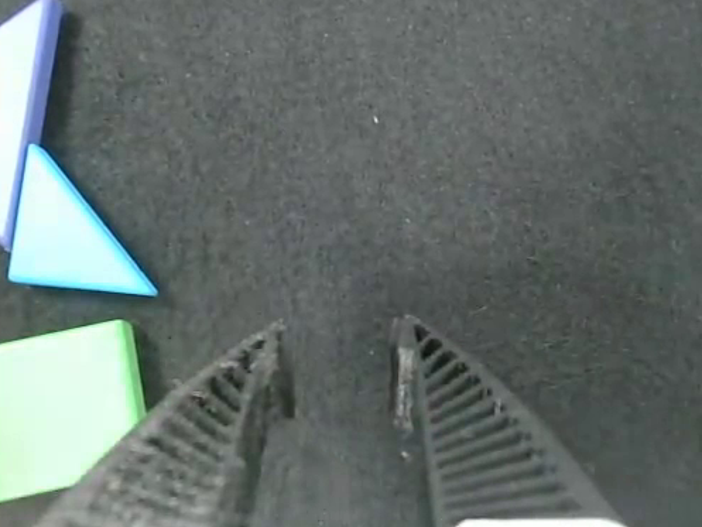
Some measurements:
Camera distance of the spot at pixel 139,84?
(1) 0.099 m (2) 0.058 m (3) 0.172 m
3
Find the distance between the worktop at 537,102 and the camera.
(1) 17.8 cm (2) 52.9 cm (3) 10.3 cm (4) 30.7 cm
1
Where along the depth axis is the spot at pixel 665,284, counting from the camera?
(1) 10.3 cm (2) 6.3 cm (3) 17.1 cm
3
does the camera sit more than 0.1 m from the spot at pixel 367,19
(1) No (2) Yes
2
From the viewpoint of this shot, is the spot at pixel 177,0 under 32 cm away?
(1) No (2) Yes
2
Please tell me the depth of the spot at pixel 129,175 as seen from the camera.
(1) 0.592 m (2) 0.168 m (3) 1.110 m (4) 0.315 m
2
